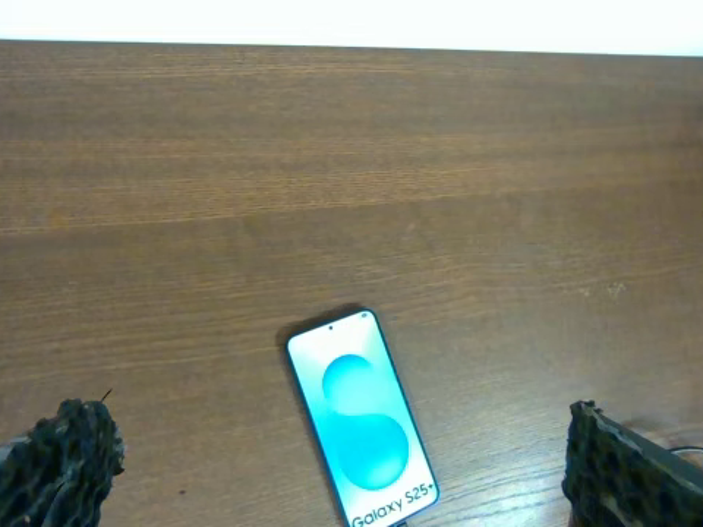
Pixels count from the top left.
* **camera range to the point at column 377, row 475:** 0.352 m
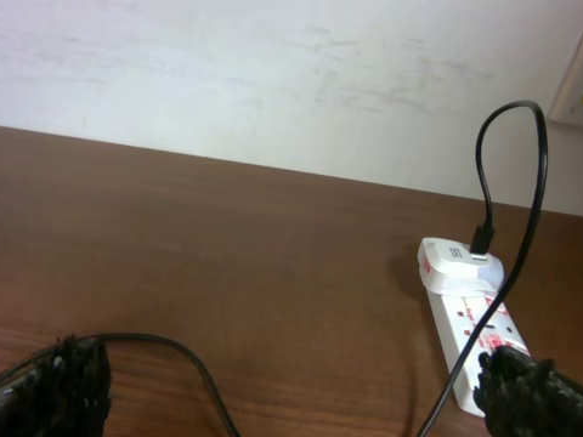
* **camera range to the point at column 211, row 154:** 0.629 m
